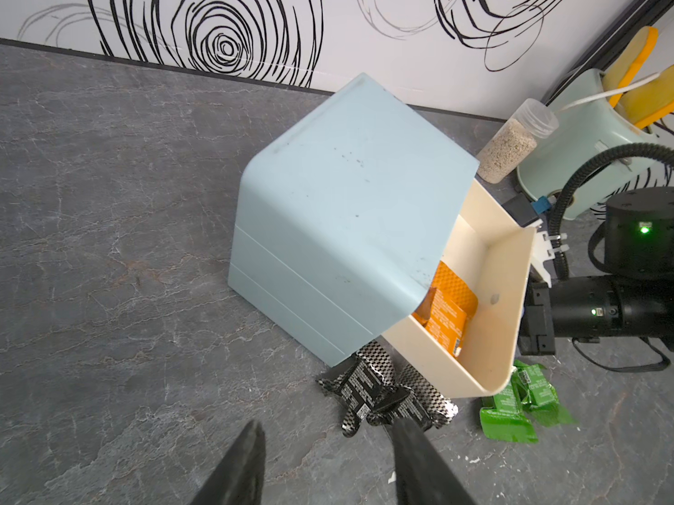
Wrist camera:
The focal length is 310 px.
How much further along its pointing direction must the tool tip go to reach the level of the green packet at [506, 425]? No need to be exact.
The green packet at [506, 425] is 160 mm ahead.
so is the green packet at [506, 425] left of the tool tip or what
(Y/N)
N.
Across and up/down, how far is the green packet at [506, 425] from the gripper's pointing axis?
It's 195 mm to the right and 217 mm down in the gripper's frame.
